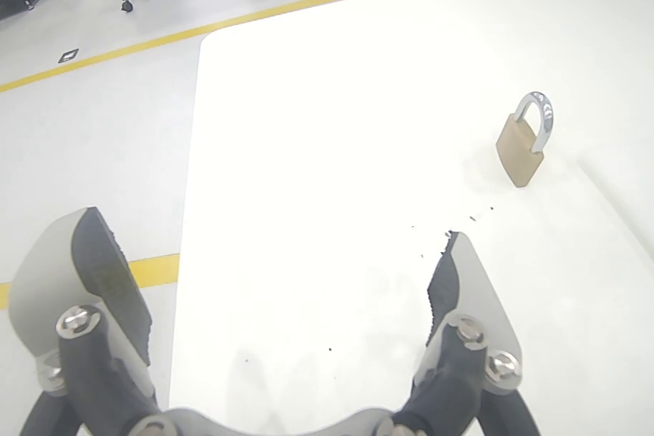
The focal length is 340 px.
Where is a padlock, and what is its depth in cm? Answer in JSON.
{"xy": [523, 150], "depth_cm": 23.5}
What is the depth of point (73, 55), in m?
2.112
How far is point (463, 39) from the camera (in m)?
0.351
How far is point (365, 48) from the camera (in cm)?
37.3
